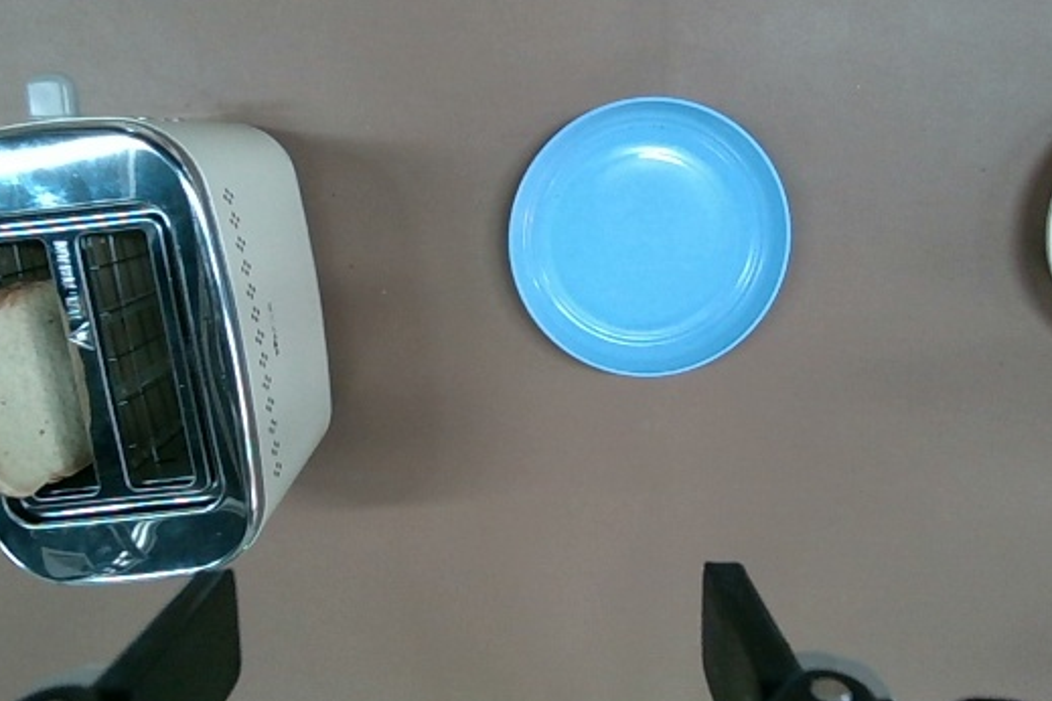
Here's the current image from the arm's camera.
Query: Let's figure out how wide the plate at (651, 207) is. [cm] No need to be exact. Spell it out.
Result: Twenty centimetres.
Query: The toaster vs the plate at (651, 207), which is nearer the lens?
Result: The toaster.
